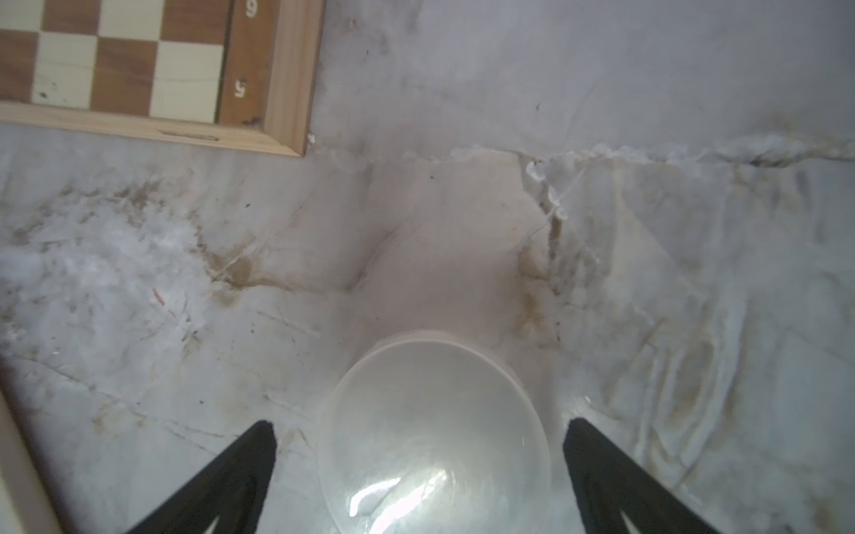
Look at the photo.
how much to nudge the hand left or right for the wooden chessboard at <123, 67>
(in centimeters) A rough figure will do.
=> 11 centimetres left.
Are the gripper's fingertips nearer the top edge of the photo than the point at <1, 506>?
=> Yes.
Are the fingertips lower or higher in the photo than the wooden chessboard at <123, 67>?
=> Lower.
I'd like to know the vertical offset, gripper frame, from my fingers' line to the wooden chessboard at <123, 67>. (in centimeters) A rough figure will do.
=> 10 centimetres up.
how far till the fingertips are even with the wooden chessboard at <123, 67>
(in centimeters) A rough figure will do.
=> 6 centimetres.
